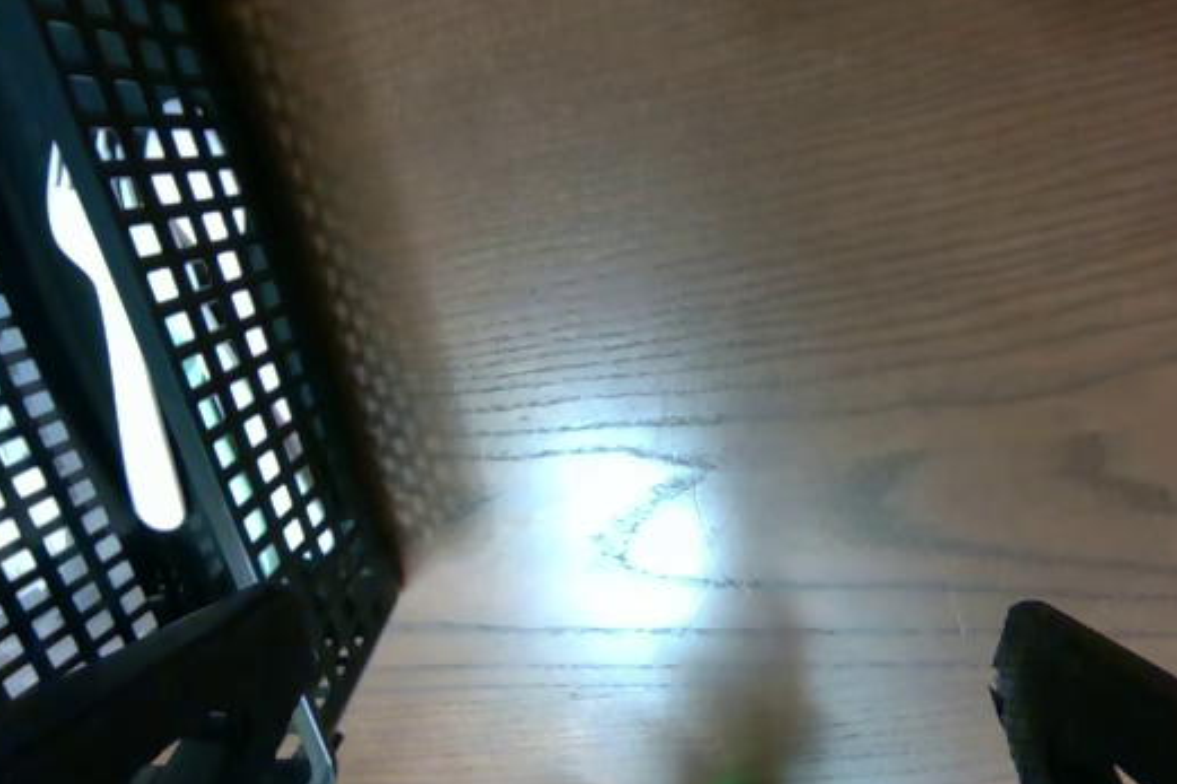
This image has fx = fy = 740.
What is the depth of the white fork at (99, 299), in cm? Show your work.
True size: about 14.8 cm
Endpoints: (54, 145), (167, 529)
Size in pixels = sqrt((167 - 54)^2 + (529 - 145)^2) = 400 px
Depth = focal length * true size / size in pixels = 740 * 14.8 / 400 = 27.4 cm
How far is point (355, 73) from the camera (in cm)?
23.8
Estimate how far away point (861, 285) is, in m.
0.240
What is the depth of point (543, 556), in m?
0.291
